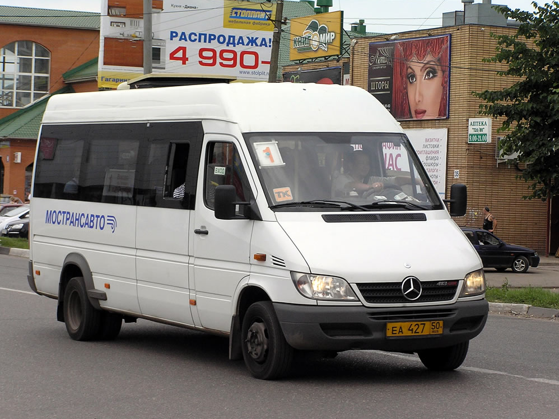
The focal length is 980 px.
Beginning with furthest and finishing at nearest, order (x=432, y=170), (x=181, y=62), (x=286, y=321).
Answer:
(x=181, y=62) > (x=432, y=170) > (x=286, y=321)

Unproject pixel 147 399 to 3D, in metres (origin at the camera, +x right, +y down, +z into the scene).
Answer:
(-0.98, 1.41, 7.30)

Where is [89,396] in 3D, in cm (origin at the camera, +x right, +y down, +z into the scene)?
(-143, 141, 742)

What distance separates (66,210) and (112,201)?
103 centimetres

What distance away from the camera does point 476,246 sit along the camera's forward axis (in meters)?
26.3

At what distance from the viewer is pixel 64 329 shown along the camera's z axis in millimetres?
11722

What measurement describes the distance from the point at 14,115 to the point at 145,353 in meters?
48.3

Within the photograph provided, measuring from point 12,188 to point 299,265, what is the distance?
46758mm

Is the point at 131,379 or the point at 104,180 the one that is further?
the point at 104,180

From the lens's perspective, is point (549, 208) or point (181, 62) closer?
point (549, 208)

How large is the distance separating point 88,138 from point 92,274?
1.56 meters

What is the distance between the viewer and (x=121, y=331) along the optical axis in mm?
11645

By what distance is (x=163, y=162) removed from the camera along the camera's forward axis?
31.4ft

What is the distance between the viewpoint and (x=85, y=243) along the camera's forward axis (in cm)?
1068

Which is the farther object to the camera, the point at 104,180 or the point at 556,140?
the point at 556,140

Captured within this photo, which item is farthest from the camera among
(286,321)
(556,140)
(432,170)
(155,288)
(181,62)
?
(181,62)

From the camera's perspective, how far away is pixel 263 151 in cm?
852

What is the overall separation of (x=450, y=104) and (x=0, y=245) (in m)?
15.2

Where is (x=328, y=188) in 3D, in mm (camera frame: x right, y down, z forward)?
(418, -179, 8384)

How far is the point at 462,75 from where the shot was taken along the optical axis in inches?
1266

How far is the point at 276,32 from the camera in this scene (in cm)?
2727

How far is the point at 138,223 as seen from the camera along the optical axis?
976 cm

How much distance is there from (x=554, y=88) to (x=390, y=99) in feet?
59.4
